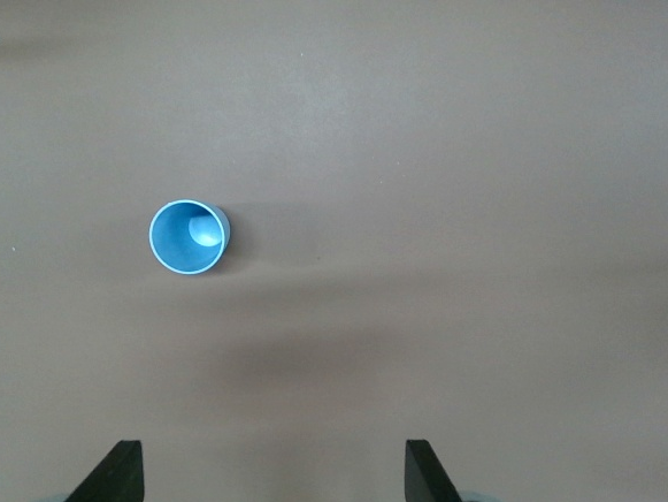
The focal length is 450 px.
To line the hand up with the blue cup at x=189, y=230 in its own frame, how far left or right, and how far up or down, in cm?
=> 13.7 cm to the left and 9.1 cm up
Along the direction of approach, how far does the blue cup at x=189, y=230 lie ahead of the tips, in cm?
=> 41.5 cm
